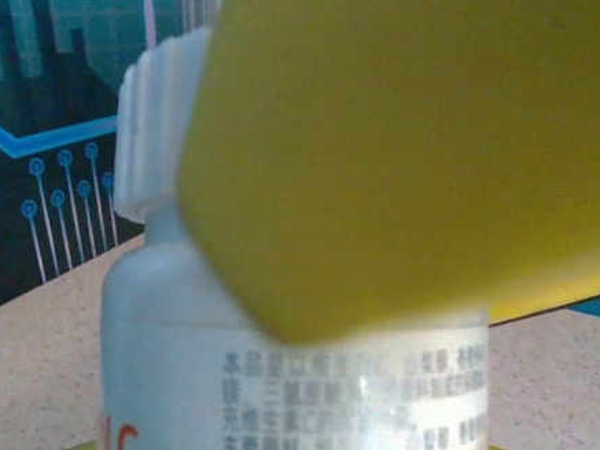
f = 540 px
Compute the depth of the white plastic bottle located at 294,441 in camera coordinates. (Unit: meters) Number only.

0.044

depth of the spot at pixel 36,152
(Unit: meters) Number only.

0.530

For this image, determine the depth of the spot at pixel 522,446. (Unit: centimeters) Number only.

37.6

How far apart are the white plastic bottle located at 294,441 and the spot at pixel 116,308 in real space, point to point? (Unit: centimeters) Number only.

2.2

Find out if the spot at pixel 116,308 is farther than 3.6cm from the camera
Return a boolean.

True

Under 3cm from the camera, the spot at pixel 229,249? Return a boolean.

False

